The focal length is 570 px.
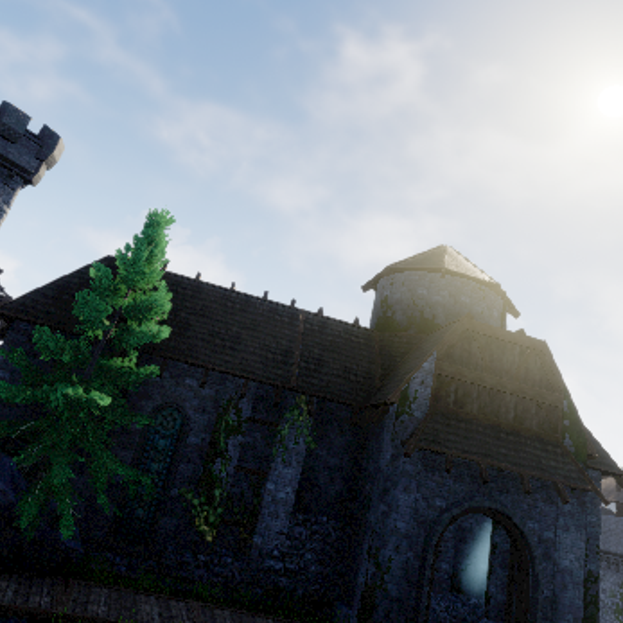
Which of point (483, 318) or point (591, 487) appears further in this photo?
point (483, 318)

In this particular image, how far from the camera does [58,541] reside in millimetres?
15124

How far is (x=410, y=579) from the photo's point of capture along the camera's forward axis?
16660mm

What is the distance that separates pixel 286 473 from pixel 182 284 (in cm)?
751

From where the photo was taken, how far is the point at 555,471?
17500 millimetres

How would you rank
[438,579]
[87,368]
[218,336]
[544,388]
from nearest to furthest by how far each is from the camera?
[87,368], [544,388], [218,336], [438,579]

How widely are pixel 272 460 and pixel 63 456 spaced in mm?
6339

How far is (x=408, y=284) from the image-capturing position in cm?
2311

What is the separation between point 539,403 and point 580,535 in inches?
151

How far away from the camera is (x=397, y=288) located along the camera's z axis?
76.9ft

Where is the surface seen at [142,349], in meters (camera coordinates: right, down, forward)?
(-5.24, 1.06, 18.82)

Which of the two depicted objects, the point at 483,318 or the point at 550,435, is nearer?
the point at 550,435

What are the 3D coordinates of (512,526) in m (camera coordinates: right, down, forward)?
(5.91, 6.12, 17.59)

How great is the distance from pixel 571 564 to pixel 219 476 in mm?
10668

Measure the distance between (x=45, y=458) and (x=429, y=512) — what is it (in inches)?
407

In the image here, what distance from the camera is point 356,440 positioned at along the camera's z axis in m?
20.2

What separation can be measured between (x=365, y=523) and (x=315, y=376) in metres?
4.75

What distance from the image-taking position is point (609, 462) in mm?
21537

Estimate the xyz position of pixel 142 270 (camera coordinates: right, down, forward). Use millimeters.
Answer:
(-4765, -1264, 16719)

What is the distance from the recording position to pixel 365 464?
19.9m

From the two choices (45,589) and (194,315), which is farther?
(194,315)

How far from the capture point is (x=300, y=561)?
18.9 metres

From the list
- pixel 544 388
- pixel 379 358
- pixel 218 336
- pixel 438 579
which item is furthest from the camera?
pixel 438 579
